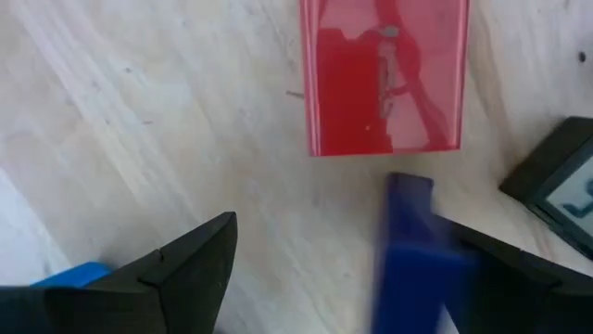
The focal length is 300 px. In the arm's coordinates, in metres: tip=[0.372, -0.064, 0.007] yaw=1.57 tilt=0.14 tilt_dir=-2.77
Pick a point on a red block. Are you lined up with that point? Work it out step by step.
Red block: at (385, 79)
Spot straight below the gripper: (325, 208)
Error right in the image ≈ 0.016 m
Error up in the image ≈ 0.049 m
Image right, in the arm's axes = (cos(yaw), sin(yaw)) = (cos(1.57), sin(1.57)) = (0.001, 1.000)
Image up, in the arm's axes = (-sin(yaw), cos(yaw)) = (-1.000, 0.001)
Move = error right * image right + error up * image up = 0.016 * (0.001, 1.000) + 0.049 * (-1.000, 0.001) = (-0.049, 0.016) m
Target = tip + move = (0.372, -0.064) + (-0.049, 0.016) = (0.323, -0.048) m
Distance to move = sqrt((-0.049)^2 + 0.016^2) = 0.052 m
Lined up (within 0.02 m)? 0.052 >= 0.02, so no
